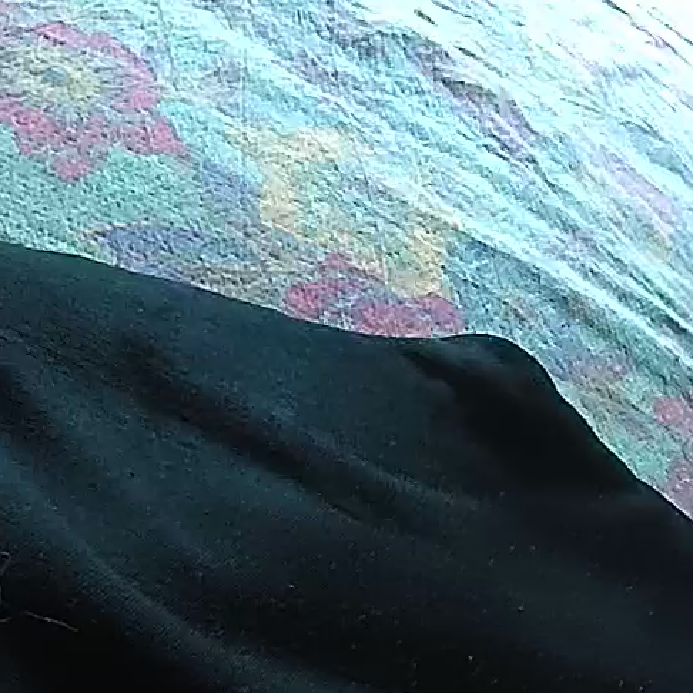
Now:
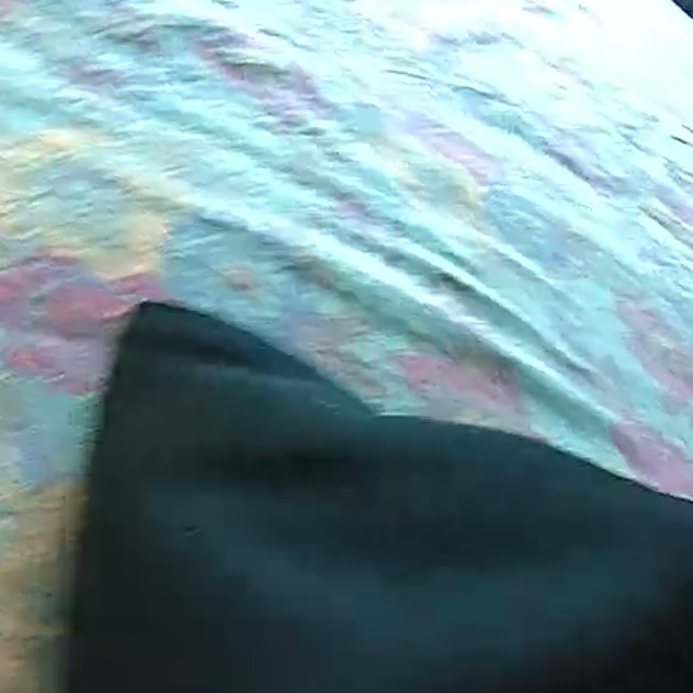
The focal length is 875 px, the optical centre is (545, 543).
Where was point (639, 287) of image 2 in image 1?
out of view
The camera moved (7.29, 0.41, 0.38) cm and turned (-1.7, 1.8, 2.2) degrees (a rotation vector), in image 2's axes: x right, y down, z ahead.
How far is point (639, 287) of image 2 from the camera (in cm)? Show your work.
Same point in image 1: out of view, so can't triangulate
Depth: about 47.8 cm
